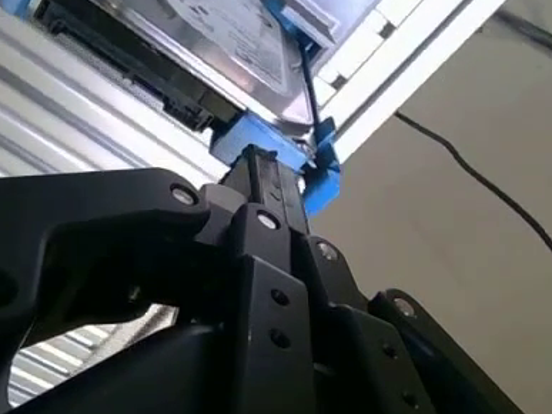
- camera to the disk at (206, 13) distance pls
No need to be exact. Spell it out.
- twenty centimetres
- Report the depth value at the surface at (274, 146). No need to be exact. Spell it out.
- eighteen centimetres
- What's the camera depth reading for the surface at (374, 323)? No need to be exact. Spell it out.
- ten centimetres
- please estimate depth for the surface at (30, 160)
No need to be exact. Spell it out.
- thirty-five centimetres
